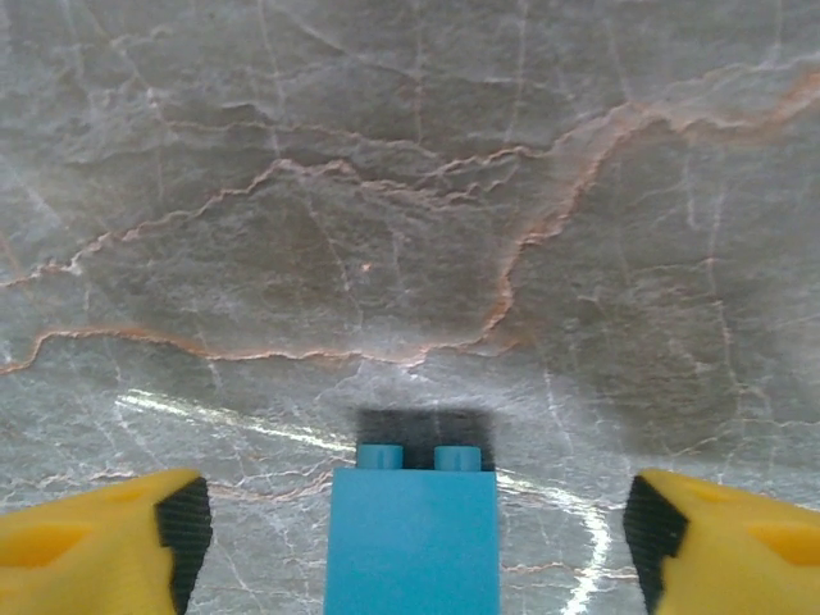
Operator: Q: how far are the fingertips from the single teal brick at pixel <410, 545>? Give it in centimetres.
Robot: 0.9
